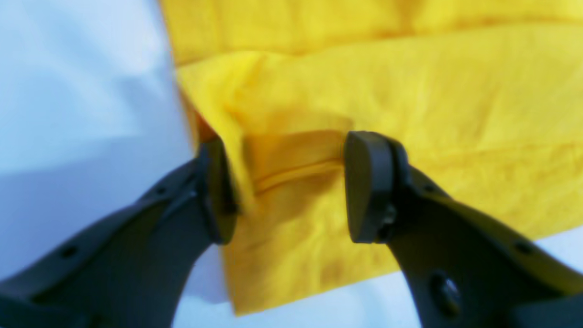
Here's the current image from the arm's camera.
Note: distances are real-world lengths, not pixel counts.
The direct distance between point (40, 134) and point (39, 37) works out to 0.045 m.
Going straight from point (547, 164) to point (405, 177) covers 0.120 m.
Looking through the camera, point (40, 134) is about 0.129 m away.
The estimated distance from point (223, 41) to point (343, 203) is 0.093 m.
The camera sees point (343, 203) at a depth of 0.119 m.
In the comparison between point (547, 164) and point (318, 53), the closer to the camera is point (318, 53).
